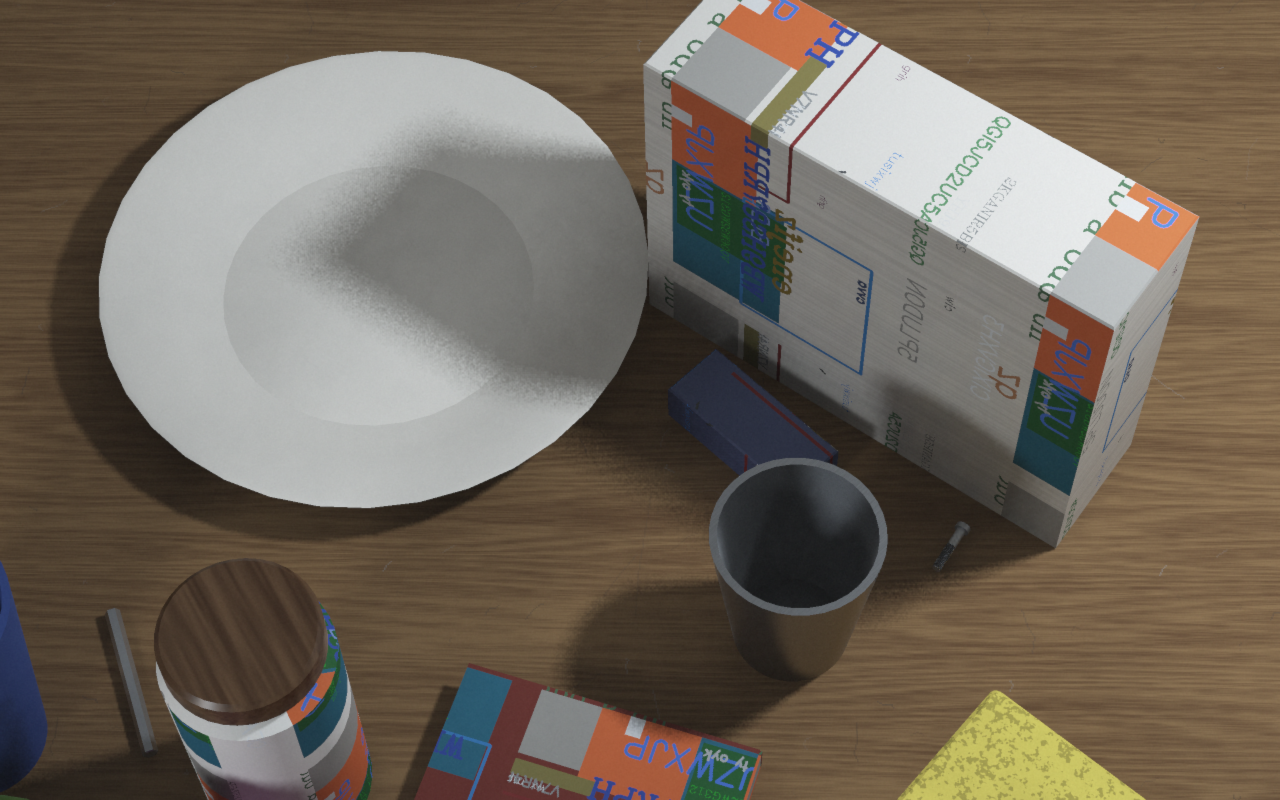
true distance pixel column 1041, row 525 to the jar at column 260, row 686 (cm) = 34
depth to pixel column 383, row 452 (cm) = 103
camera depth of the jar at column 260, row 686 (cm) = 84
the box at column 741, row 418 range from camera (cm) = 102
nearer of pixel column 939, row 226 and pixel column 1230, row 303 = pixel column 939, row 226
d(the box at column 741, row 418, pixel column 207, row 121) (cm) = 28
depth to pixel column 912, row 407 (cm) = 100
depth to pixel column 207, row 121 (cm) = 111
